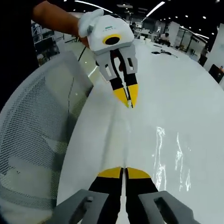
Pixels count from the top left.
Of the bag seen at column 169, row 154 and the table seen at column 202, row 84, the more remote from the camera is the table.
Of the spot at column 114, row 50 and the spot at column 125, row 112, the more remote from the camera is the spot at column 125, row 112.
The z-distance from the camera to the spot at column 52, row 62 is 22 cm.
Taking depth into account, the table seen at column 202, row 84 and the bag seen at column 169, row 154 are 65 cm apart.
The estimated distance from the spot at column 111, row 128 to the spot at column 53, row 158 is 17 cm.
From the lens, the spot at column 53, row 158 is about 19 cm away.
The depth of the spot at column 199, row 161 is 17 cm.
The range from the camera to the spot at column 111, row 128 is 24 cm.
